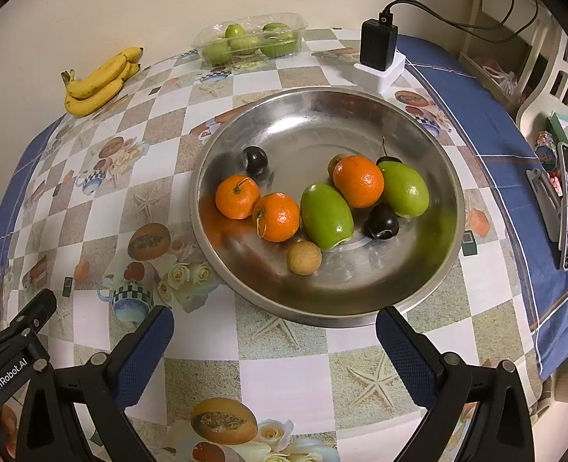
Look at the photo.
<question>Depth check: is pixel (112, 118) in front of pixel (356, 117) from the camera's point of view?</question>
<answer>no</answer>
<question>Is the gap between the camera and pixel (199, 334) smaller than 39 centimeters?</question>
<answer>yes</answer>
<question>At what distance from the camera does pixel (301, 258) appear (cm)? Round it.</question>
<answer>17 centimeters</answer>
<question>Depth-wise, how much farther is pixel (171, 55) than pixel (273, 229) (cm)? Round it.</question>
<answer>22 centimeters</answer>
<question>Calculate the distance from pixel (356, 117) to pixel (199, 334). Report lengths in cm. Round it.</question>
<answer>26 centimeters</answer>
